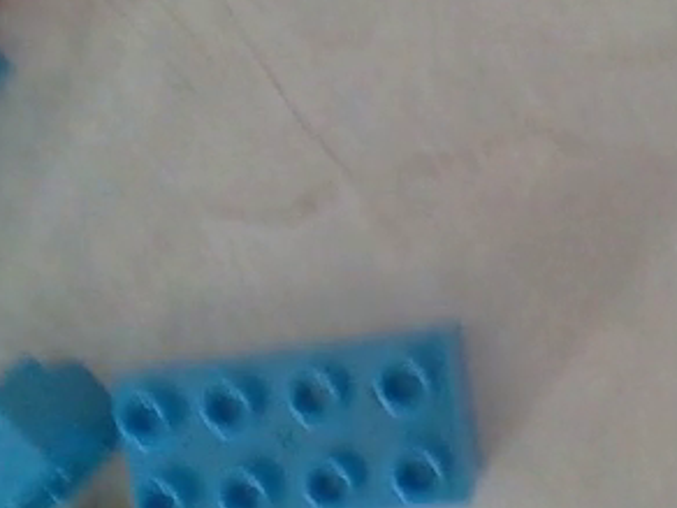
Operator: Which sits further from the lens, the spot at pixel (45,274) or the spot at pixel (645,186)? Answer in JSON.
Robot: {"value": "spot at pixel (45,274)"}
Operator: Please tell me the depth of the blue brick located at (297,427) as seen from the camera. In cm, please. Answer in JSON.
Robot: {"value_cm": 16.2}
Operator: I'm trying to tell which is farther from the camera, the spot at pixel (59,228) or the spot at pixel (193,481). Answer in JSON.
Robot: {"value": "spot at pixel (59,228)"}
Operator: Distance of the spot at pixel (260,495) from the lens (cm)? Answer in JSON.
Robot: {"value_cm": 16.3}
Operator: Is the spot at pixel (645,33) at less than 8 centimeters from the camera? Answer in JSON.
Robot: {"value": false}
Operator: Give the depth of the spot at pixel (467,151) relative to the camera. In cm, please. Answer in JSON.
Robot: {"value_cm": 17.3}
